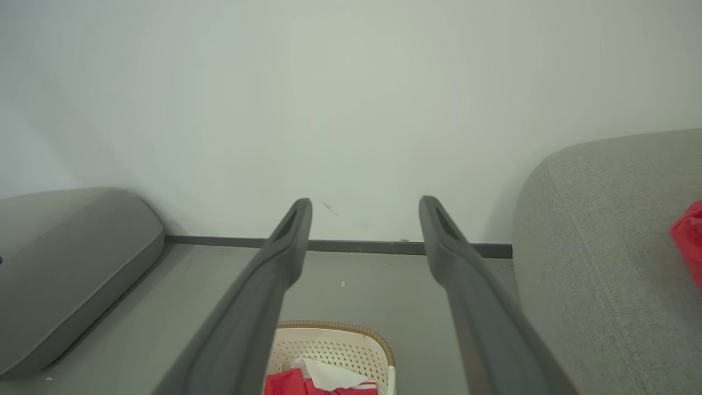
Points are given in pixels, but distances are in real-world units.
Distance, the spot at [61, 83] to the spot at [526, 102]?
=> About 44.9 inches.
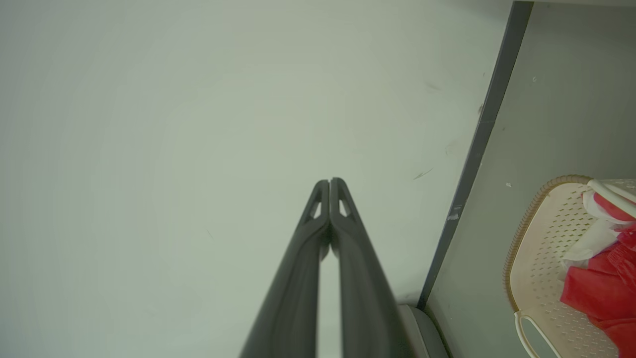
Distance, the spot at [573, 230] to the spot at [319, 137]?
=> About 18.8 inches.
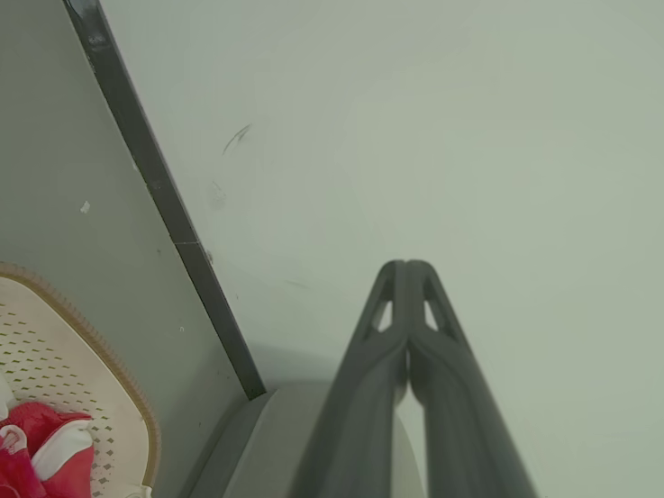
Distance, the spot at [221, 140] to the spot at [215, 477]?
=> About 18.6 inches.
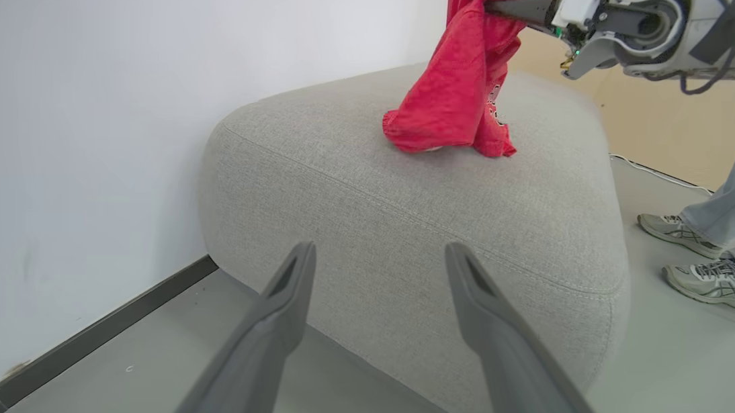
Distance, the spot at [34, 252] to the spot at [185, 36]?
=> About 11.4 inches.
